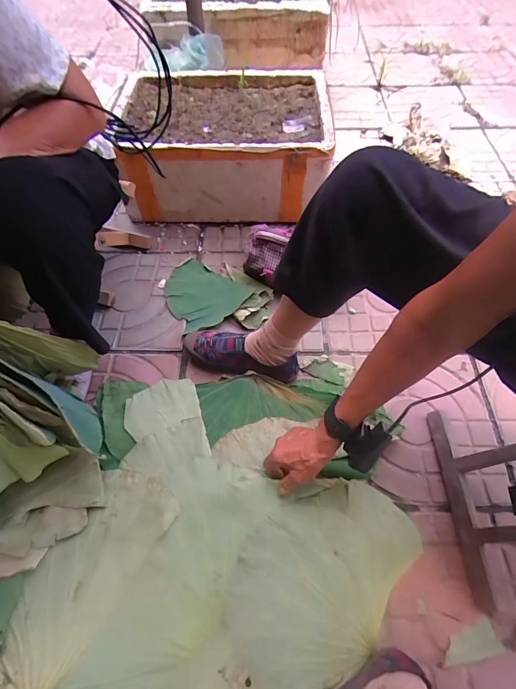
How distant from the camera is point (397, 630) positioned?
0.537 m

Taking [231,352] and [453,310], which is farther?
[231,352]

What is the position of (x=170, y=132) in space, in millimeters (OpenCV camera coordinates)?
(-210, -504, 868)

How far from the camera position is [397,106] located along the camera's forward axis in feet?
4.046

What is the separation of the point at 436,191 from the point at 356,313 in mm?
480

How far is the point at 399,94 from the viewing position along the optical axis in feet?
4.189

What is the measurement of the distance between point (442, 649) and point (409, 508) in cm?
18.7

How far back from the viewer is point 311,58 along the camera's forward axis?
41.44 inches

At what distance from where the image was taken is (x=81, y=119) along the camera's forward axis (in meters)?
0.476

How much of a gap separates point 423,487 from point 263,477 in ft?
0.935

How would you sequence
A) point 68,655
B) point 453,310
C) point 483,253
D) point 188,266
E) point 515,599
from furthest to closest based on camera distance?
point 188,266 → point 515,599 → point 68,655 → point 453,310 → point 483,253

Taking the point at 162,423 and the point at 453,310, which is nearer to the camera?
the point at 453,310

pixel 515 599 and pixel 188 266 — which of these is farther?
pixel 188 266

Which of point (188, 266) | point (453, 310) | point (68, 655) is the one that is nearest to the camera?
point (453, 310)

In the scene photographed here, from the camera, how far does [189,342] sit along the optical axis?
767 mm

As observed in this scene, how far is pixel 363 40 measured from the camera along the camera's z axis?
1297 mm

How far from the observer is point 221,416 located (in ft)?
2.263

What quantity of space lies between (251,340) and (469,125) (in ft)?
3.679

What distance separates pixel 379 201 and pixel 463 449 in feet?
1.690

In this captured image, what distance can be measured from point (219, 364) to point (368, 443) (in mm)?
355

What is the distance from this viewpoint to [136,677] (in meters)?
0.489

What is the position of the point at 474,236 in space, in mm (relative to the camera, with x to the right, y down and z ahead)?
(229, -114, 388)

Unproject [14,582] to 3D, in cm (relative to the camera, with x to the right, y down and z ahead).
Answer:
(-35.9, 35.2, 53.8)
